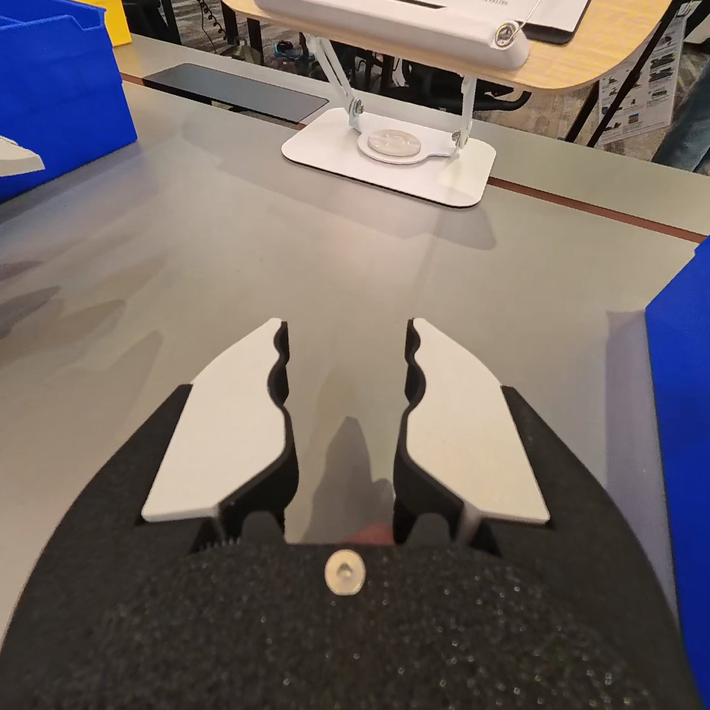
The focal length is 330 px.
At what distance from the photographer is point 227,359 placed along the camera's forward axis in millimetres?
100

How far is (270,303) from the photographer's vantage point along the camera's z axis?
233mm

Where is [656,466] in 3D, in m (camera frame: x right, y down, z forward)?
(0.168, 0.062, 0.188)

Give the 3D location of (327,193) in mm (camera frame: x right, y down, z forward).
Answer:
(-28, -162, 320)

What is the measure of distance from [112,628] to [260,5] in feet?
1.235

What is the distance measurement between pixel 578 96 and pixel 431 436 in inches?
158.29

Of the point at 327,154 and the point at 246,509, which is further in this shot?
the point at 327,154

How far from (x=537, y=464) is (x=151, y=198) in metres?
0.355

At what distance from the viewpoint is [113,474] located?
6.7 centimetres

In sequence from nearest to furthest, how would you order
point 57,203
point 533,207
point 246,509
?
point 246,509
point 57,203
point 533,207

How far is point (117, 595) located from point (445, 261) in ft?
0.913

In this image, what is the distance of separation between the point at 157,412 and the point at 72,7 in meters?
0.425

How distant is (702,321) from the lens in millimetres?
194

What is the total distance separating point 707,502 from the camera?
0.502 feet

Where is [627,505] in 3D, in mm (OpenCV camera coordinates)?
(141, 78, 175)

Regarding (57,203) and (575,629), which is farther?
(57,203)

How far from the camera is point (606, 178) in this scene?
0.386 m

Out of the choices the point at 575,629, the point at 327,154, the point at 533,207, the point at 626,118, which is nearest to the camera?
the point at 575,629

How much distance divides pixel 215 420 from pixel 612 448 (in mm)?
217

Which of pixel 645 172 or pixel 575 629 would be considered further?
pixel 645 172

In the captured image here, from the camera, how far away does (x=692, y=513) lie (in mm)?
159

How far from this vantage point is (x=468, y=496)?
65 millimetres

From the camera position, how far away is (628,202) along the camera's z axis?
1.177ft
